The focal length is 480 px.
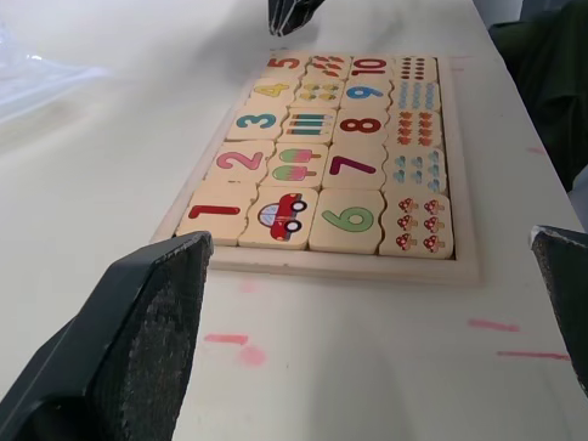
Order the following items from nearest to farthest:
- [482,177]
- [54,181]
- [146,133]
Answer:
[482,177], [54,181], [146,133]

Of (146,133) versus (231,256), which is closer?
(231,256)

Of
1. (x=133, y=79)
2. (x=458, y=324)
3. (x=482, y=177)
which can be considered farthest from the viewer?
(x=133, y=79)

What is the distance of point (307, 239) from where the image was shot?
0.615ft

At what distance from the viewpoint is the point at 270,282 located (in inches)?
7.03

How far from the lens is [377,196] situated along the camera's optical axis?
202 millimetres

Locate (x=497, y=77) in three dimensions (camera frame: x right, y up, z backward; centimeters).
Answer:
(12.8, 9.0, -28.7)

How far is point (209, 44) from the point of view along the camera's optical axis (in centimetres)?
36.2

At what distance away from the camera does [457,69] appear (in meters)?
0.298

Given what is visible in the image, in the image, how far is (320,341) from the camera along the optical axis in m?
0.157

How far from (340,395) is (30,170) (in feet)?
0.643

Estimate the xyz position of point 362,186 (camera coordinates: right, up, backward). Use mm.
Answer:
(30, 15, -208)

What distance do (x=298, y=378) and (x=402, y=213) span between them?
3.17 inches

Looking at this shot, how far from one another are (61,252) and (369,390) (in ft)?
0.442

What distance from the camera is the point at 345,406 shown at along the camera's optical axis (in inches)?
5.53

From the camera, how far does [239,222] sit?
198mm

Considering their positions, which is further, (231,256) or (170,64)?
(170,64)

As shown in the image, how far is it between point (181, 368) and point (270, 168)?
149 mm

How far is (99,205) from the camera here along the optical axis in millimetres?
220

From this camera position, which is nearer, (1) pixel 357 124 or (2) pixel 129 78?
(1) pixel 357 124

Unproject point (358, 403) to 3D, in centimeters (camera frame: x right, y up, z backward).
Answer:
(1.9, -5.4, -14.1)

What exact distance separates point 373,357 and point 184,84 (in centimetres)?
22.9

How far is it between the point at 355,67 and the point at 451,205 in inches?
5.51
